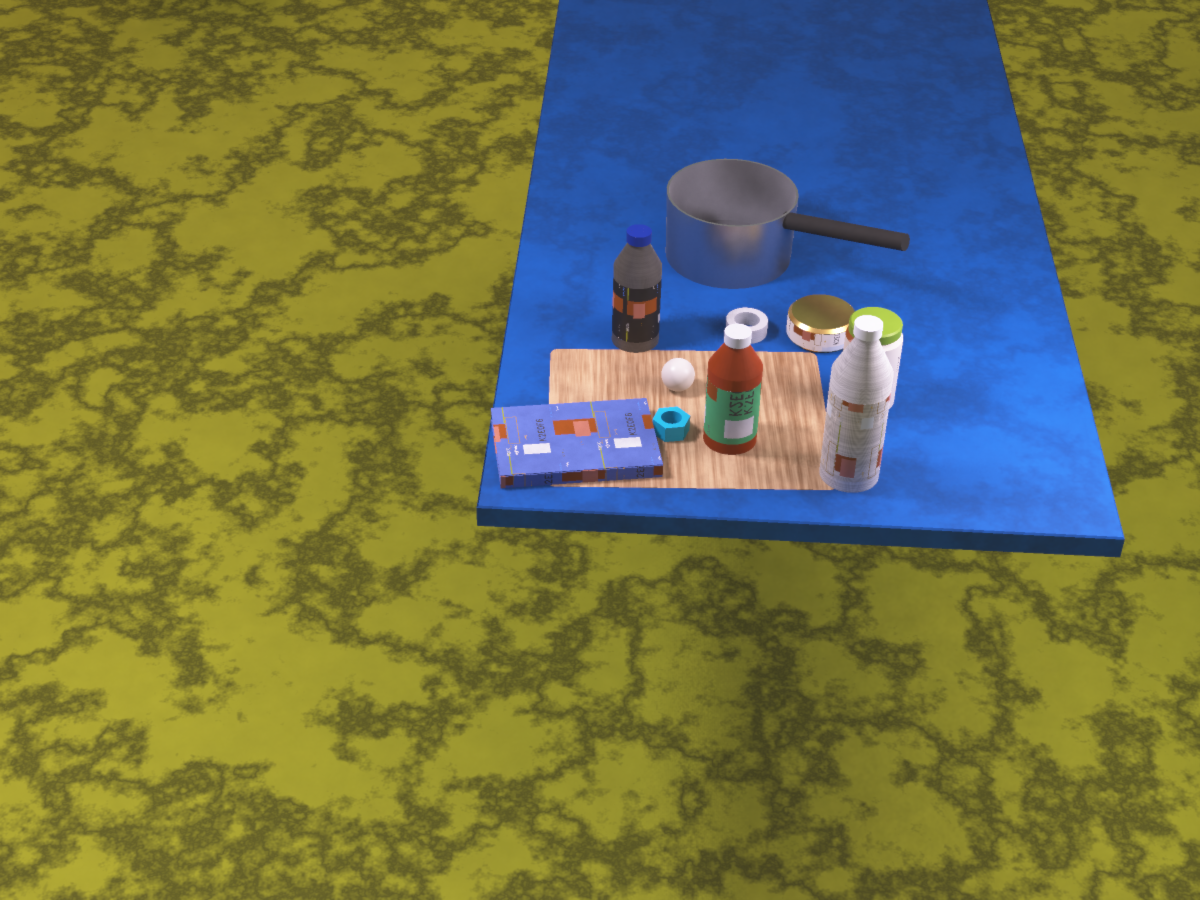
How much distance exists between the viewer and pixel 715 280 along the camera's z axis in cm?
237.7

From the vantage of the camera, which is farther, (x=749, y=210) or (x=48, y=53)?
(x=48, y=53)

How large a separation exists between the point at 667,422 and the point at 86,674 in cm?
116.0

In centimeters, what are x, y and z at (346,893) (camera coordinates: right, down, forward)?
(-34.5, 60.3, 251.9)

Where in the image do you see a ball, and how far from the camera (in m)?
[678, 374], 2.179 m

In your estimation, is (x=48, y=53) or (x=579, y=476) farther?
(x=48, y=53)

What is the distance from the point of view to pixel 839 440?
2028mm

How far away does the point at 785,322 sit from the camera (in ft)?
7.627

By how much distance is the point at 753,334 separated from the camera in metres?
2.279

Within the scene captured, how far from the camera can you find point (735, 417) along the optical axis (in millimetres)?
2080

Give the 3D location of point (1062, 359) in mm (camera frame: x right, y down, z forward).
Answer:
(567, -111, 2273)

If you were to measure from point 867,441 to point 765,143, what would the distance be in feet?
2.593

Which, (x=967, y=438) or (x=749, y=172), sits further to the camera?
(x=749, y=172)

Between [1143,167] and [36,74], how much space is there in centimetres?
255.2

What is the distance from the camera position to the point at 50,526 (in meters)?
3.098

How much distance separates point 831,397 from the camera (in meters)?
2.012

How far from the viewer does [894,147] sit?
2678mm

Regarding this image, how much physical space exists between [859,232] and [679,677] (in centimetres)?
86.0
